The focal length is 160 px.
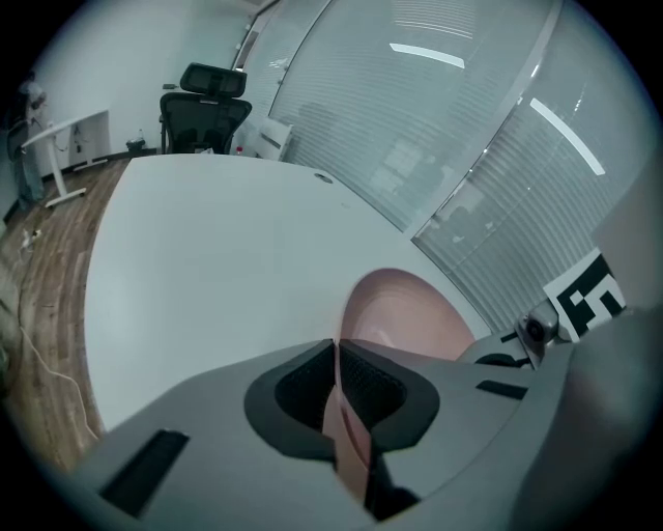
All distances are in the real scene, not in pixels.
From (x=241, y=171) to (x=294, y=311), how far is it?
1.016ft

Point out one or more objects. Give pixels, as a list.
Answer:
- black office chair (212,98)
- white desk (57,171)

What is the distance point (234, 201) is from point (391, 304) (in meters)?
0.257

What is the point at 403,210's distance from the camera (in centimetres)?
44.5

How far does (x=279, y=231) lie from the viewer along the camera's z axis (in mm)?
201

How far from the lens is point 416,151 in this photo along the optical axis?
36.6 centimetres

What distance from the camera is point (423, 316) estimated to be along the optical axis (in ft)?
0.606

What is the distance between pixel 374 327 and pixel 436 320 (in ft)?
0.317

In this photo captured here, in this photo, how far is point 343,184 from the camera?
0.534 metres

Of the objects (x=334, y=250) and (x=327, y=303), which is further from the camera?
(x=334, y=250)

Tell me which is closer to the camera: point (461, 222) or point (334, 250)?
point (334, 250)

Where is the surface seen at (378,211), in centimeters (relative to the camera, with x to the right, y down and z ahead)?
(15.4, -18.1, 49.7)

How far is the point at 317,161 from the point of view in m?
0.603

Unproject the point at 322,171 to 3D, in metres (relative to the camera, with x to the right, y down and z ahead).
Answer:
(-0.036, -0.349, 0.533)

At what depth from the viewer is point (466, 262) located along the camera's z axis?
14.25 inches

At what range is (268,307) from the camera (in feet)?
0.423

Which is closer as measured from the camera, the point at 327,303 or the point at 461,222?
the point at 327,303

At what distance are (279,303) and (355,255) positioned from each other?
0.487 feet
